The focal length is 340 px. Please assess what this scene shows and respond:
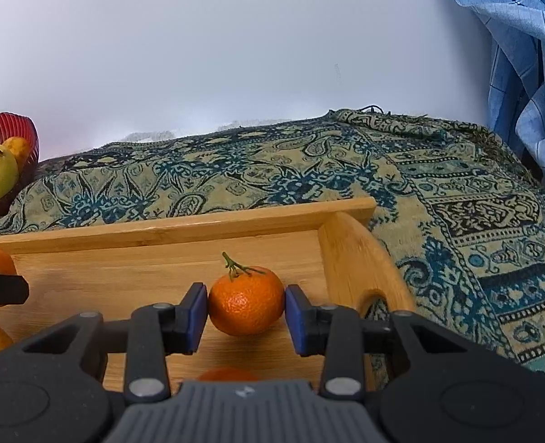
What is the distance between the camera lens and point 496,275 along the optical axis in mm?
196

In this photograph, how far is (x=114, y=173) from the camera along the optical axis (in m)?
0.34

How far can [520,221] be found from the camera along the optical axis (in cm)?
23.6

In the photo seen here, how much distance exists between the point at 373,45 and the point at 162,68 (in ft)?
1.13

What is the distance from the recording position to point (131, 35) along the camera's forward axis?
1.475 ft

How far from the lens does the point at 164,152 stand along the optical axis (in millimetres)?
436

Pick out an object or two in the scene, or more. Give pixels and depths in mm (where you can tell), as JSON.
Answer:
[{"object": "blue checked cloth", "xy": [531, 34]}, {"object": "stemmed mandarin", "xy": [246, 301], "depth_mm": 133}]

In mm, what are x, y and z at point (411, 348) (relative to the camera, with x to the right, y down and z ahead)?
(34, 30, 72)

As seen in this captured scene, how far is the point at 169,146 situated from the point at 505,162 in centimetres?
44.4

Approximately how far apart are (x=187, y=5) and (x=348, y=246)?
1.471 feet

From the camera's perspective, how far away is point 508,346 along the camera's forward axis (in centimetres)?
15.3

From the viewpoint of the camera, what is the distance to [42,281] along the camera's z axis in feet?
0.73

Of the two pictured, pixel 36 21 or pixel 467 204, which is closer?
pixel 467 204

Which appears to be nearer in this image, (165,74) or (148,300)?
(148,300)

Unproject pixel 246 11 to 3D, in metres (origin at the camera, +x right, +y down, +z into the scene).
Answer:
(-0.035, -0.317, 0.439)

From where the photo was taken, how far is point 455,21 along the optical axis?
43.8 centimetres

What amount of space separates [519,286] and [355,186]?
0.544 feet
